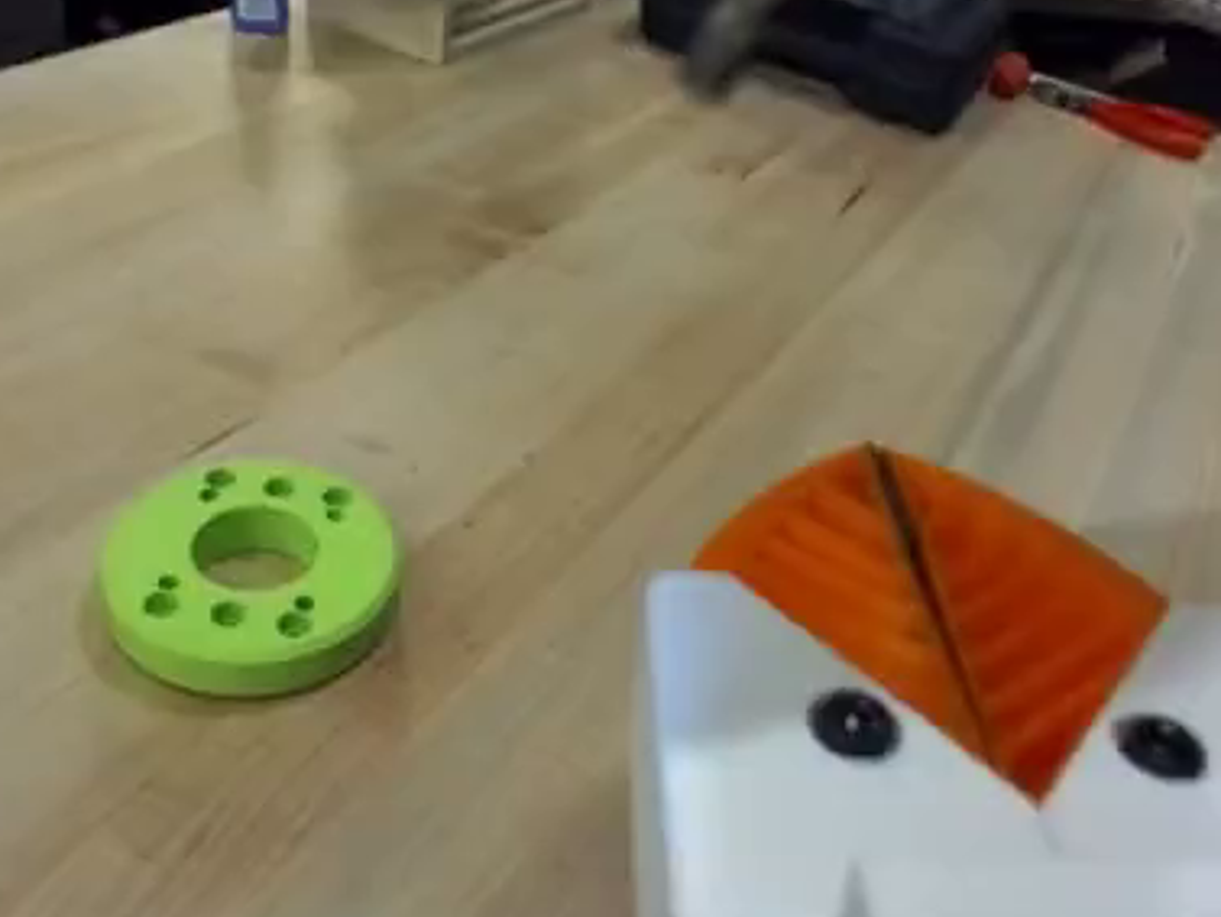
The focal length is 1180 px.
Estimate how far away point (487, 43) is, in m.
0.798
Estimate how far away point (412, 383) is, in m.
0.477
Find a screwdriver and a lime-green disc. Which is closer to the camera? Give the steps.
Screwdriver: pixel (1164, 131), depth ≈ 82.3 cm
Lime-green disc: pixel (228, 639), depth ≈ 33.3 cm
Depths: 33.3 < 82.3
Answer: lime-green disc
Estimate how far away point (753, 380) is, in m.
0.516
